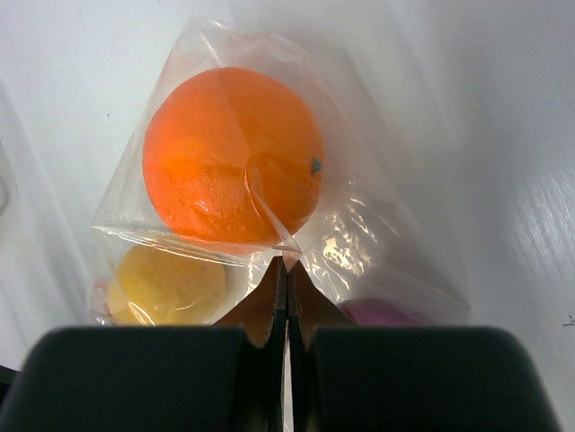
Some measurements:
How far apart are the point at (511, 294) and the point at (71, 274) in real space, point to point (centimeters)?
~34.8 centimeters.
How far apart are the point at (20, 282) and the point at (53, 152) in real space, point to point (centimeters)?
~18.3 centimeters.
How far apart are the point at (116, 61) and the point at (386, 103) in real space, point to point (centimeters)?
~18.8 centimeters.
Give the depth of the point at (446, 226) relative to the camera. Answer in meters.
~0.151 meters.
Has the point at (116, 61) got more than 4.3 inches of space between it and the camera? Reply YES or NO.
YES.
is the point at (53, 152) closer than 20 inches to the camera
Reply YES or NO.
YES.
